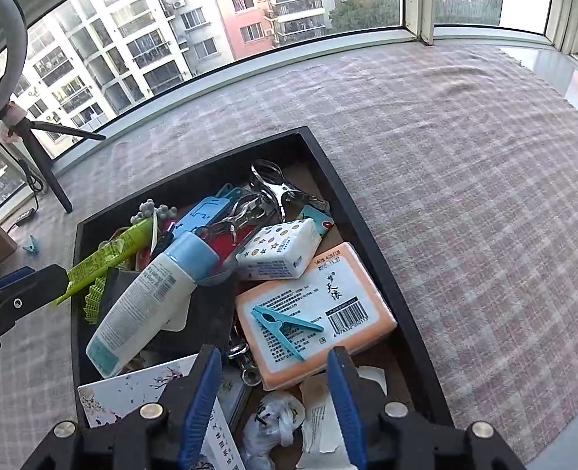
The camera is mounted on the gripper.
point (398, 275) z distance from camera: 28.6 cm
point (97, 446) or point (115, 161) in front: point (97, 446)
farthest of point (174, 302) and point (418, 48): point (418, 48)
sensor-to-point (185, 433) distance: 6.4 cm
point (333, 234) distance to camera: 31.7 cm
